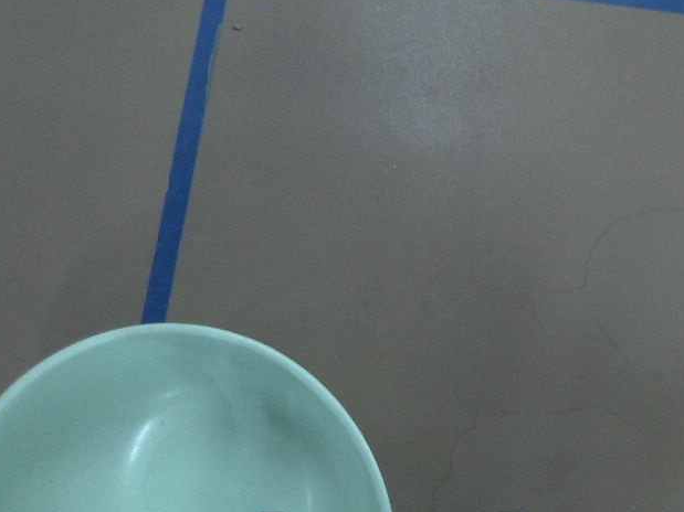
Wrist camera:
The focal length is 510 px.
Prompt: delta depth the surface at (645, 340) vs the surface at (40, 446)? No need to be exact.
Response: 4 centimetres

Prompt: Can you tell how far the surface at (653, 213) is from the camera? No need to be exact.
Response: 22 centimetres

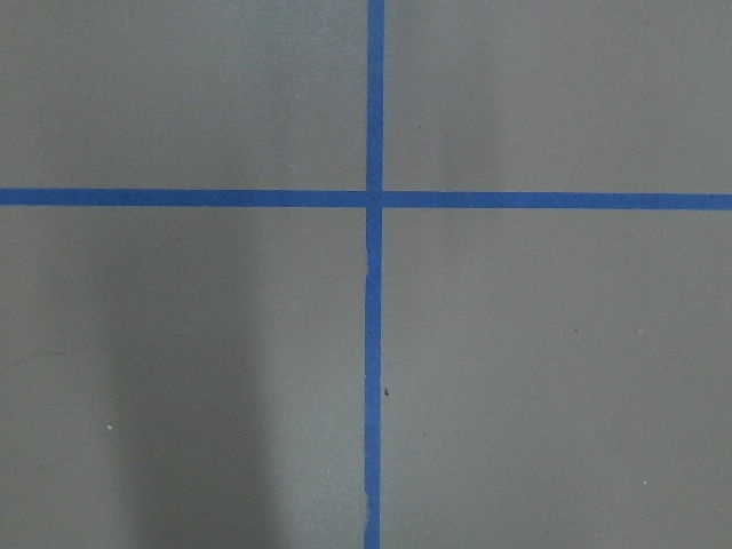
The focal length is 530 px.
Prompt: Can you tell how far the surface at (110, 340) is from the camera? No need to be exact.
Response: 32 centimetres

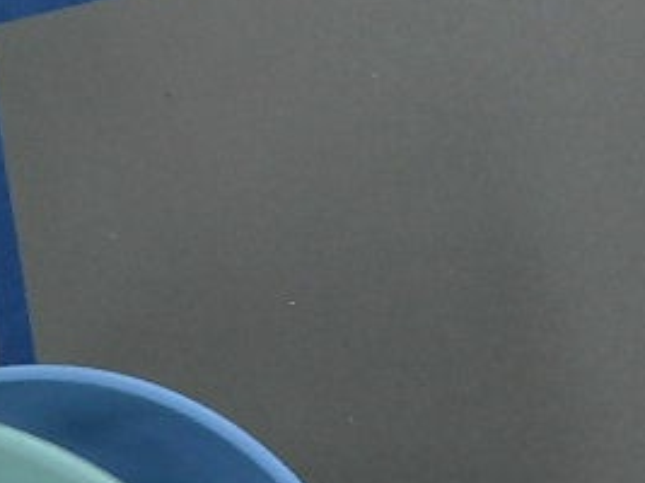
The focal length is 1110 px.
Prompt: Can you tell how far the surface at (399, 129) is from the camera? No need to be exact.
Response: 27 centimetres

